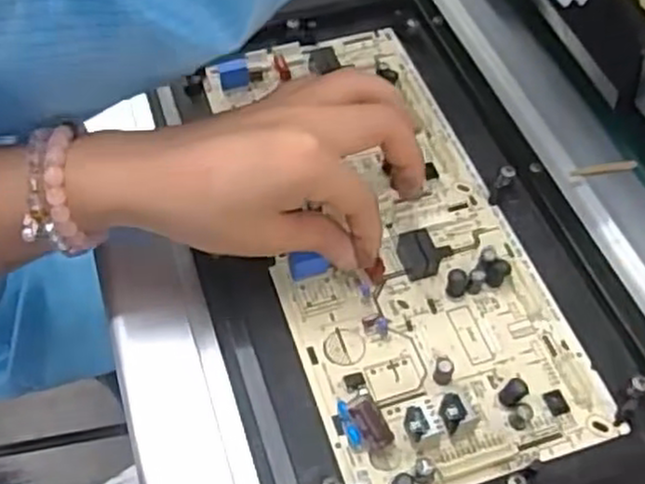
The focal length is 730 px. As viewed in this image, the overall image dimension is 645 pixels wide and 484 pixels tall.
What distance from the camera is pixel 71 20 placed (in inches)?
10.86

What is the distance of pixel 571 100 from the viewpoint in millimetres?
433

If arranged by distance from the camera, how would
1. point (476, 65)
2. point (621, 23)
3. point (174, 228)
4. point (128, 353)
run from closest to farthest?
point (174, 228)
point (128, 353)
point (621, 23)
point (476, 65)

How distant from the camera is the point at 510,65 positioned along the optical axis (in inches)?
17.97

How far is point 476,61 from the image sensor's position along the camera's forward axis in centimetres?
45.7

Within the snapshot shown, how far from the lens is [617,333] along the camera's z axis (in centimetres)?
36.1

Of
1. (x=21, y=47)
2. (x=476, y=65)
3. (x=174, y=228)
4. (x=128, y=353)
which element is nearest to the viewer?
(x=21, y=47)

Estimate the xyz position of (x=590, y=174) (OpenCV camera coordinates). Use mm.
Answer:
(147, -37, 407)

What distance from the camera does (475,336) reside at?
358 mm

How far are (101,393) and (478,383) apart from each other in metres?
0.95

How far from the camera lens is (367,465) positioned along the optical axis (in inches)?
12.64

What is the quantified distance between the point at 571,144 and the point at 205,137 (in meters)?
0.21

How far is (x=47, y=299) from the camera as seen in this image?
24.16 inches

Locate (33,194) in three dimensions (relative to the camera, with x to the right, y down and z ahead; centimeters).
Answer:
(-12.0, -2.0, 30.3)

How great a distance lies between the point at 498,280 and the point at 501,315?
17 mm

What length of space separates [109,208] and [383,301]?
14.2 centimetres

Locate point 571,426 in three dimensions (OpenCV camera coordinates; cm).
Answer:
(11.2, 8.3, 33.4)

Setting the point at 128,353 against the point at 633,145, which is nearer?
the point at 128,353

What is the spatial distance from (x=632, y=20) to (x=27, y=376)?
53.2 centimetres

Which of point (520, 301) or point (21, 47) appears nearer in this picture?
point (21, 47)

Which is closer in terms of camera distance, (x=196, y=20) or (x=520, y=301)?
(x=196, y=20)

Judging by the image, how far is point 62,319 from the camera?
2.034 feet

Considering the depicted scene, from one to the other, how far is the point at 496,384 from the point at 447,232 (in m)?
0.09
